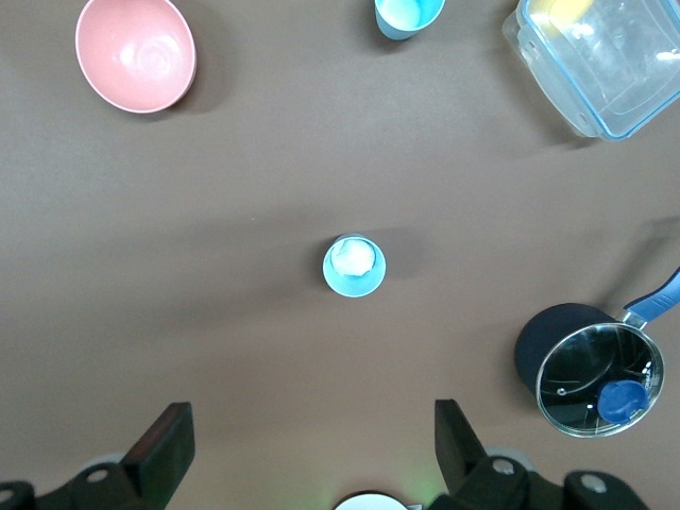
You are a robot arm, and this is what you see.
Which is the more distant of the surface at (392, 78) and the surface at (352, 356)?
(A) the surface at (352, 356)
(B) the surface at (392, 78)
(A)

What depth does the camera see the surface at (476, 77) at?
(A) 34.9in
(B) 20.8in
(B)

Tell me how far it is between the surface at (352, 356) and the surface at (476, 77).
(A) 4.9in
(B) 2.7in
(C) 9.1in
(D) 16.8in
(D)

Is it more than 50in from the camera to the surface at (420, 460)?
(A) Yes
(B) No
(B)

distance camera the surface at (497, 36)
(A) 12.4in
(B) 20.4in
(B)

Work out which of the surface at (507, 108) and the surface at (134, 487) is closer to the camera.
(A) the surface at (134, 487)
(B) the surface at (507, 108)
(A)

